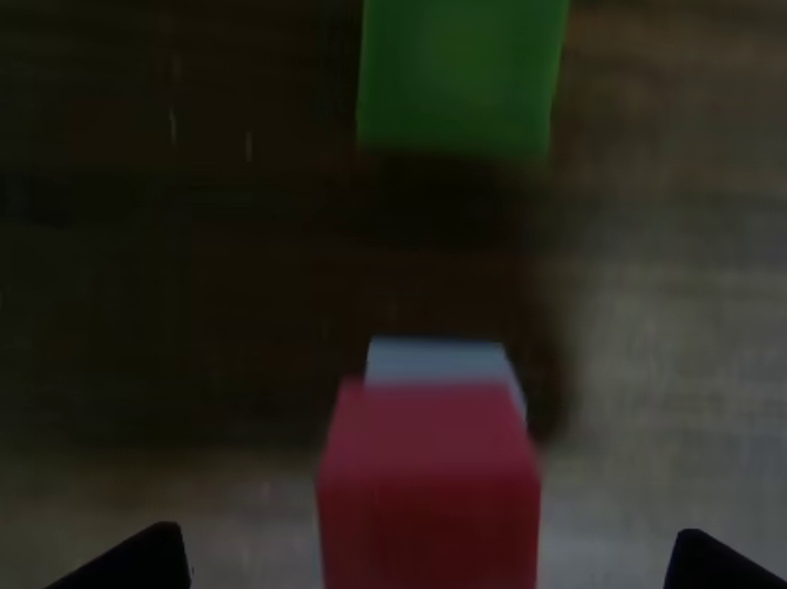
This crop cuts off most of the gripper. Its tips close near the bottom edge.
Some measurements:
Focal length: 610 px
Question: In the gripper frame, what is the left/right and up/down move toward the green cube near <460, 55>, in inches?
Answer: The gripper should go 0.2 inches right and 2.9 inches up.

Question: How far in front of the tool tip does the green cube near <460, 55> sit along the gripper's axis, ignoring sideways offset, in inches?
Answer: Looks like 0.7 inches.

